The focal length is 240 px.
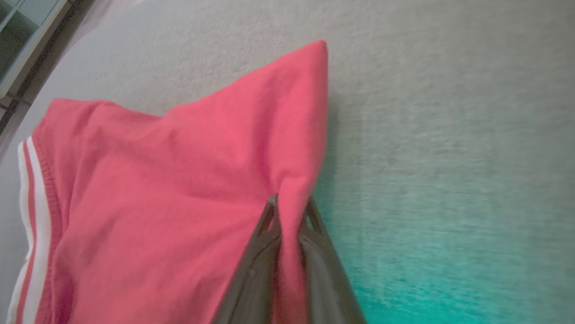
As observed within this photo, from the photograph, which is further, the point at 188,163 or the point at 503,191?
the point at 188,163

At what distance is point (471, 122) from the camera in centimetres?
9.2

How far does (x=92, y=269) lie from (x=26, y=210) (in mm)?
89

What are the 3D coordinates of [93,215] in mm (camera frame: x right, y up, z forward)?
(-108, -30, 128)

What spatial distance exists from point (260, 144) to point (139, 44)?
222 millimetres

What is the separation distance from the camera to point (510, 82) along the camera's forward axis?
3.59 inches

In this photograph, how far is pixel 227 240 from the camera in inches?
3.97

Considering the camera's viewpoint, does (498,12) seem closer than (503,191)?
No

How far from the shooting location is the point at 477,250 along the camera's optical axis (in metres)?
0.077

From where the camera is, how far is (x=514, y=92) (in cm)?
8.9

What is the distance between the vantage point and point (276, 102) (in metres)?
0.109

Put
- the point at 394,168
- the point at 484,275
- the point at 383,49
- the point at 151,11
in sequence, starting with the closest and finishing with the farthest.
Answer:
the point at 484,275 → the point at 394,168 → the point at 383,49 → the point at 151,11

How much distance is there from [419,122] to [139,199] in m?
0.140

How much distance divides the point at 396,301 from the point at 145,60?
0.262 meters

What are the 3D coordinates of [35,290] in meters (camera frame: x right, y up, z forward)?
(-0.157, -0.079, 0.134)

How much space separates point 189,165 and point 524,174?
139 millimetres

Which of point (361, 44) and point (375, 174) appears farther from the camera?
point (361, 44)

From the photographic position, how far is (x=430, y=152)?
0.307 feet

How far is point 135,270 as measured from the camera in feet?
0.352

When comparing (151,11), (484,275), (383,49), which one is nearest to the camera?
(484,275)

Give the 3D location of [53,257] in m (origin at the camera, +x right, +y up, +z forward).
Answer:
(-0.138, -0.056, 0.131)

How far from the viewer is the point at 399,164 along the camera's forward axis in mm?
96

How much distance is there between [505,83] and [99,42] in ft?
1.378
